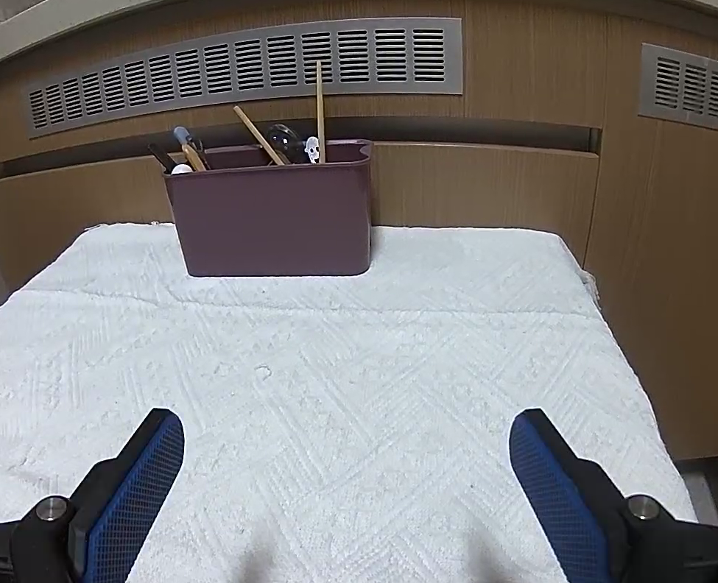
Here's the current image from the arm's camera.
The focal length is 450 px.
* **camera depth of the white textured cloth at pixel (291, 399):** 10.8 inches
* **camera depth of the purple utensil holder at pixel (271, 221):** 15.0 inches
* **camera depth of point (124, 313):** 14.1 inches
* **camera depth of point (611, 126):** 15.6 inches
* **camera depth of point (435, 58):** 15.6 inches
